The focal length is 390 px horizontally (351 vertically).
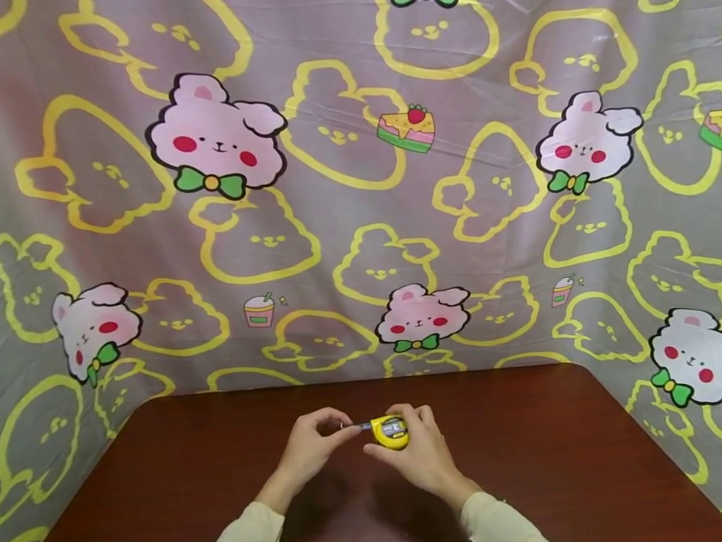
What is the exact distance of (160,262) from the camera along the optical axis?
0.706 m

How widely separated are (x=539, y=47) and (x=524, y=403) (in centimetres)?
75.5

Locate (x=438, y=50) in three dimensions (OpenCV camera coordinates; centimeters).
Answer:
(11.1, -35.0, 55.5)

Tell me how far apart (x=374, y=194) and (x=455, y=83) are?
22.1 centimetres

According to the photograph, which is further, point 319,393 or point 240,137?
point 319,393

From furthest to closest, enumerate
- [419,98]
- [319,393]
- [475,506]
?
[319,393]
[419,98]
[475,506]

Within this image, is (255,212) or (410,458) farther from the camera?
(255,212)

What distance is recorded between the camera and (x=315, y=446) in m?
0.547

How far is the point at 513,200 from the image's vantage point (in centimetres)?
67.6

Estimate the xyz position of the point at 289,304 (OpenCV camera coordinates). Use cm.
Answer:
(-13.5, 7.1, 76.6)

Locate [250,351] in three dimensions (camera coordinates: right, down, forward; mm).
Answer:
(-221, 180, 817)

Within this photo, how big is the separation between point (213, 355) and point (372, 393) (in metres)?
0.353

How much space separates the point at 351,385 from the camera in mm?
907

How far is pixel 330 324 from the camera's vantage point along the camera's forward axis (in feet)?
2.592

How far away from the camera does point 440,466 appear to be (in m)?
0.504

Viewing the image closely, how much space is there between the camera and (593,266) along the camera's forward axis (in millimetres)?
772

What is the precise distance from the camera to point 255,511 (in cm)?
47.9

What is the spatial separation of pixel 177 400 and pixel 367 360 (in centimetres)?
42.3

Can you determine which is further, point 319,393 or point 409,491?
point 319,393

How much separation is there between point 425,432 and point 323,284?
1.110 ft

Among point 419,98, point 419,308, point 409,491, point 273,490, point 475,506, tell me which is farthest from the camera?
point 419,308

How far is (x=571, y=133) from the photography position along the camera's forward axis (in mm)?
646

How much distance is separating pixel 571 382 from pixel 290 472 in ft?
2.158
